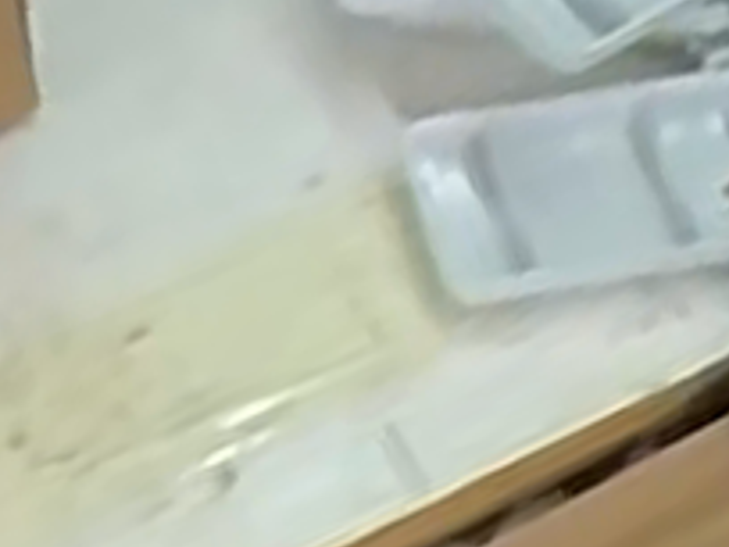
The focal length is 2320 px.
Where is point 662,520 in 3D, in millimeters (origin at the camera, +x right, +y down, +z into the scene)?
(57, 47, 444)

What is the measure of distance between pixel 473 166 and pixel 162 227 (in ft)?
0.21

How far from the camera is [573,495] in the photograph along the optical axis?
0.45m

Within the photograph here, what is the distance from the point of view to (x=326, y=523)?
0.43m

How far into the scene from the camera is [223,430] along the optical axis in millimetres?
443

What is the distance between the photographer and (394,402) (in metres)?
0.45

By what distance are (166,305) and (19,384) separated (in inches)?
1.33

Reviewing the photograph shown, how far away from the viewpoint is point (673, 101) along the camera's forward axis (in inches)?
19.07

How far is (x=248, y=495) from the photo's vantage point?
43.4 cm

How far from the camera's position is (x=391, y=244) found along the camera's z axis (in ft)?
1.54

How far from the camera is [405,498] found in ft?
1.43

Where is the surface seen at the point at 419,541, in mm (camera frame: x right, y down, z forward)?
(11, 51, 443)

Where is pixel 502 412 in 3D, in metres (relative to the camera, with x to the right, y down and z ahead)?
(0.026, 0.027, 0.446)

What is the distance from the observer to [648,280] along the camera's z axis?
462mm

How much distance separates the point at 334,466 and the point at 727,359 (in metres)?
0.08
